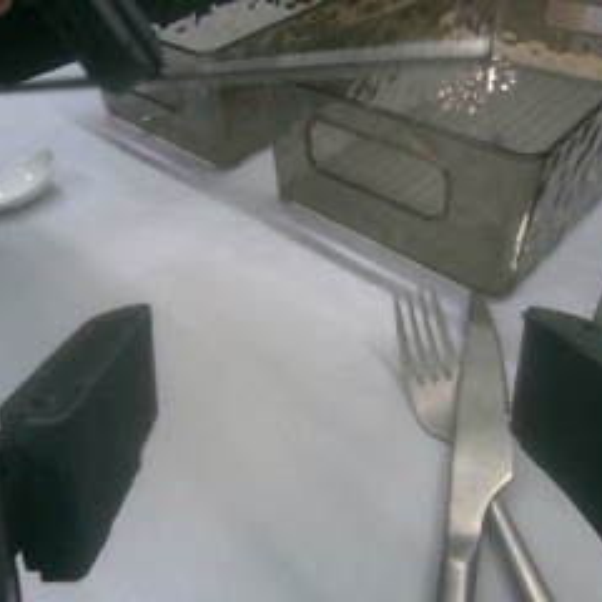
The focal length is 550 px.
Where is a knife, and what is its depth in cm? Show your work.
Location: (482, 435)
Endpoints: (455, 447), (510, 452)
Size in pixels = √((510 - 455)² + (452 - 447)²) = 55 px
Physical size ≈ 1.9 cm
Depth = focal length · physical size / size in pixels = 550 · 1.9 / 55 = 19.0 cm
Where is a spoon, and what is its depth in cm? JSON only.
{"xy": [18, 184], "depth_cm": 36.7}
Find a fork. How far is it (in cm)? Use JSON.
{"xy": [432, 362], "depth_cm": 23.4}
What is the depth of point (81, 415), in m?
0.067
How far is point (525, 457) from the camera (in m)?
0.201
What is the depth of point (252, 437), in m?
0.216
